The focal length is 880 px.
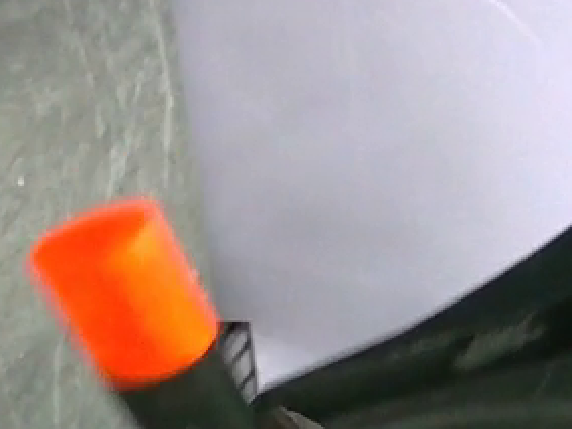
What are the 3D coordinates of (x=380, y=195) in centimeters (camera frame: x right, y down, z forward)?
(6.9, -1.3, 72.5)

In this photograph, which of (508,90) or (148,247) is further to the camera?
(508,90)

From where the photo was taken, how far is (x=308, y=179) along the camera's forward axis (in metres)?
0.735

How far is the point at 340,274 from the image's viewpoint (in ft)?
2.467

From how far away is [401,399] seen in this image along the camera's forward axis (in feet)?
0.652

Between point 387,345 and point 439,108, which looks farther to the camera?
point 439,108

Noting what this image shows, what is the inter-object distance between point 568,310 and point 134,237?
103 millimetres

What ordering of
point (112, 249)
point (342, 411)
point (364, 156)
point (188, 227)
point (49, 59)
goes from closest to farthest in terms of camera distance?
point (112, 249), point (342, 411), point (49, 59), point (188, 227), point (364, 156)

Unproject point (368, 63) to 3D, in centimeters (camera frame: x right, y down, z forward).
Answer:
(5.6, -10.9, 70.0)

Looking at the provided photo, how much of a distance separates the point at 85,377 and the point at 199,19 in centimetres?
32.5

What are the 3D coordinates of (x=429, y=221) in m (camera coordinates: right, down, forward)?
(0.105, 0.008, 0.723)

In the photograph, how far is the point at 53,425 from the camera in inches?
17.49

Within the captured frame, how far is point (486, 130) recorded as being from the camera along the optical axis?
0.694 m

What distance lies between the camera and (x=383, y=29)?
2.264 feet

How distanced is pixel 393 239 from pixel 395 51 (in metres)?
0.144

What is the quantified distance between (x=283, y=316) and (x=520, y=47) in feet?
0.896

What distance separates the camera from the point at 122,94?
1.835ft

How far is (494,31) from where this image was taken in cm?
67.6

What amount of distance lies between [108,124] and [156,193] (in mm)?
81

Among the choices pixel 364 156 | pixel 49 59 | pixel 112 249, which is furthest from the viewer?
pixel 364 156

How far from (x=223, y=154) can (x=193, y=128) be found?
0.033 meters

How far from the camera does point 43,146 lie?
45.6cm

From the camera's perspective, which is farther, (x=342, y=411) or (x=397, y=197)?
(x=397, y=197)
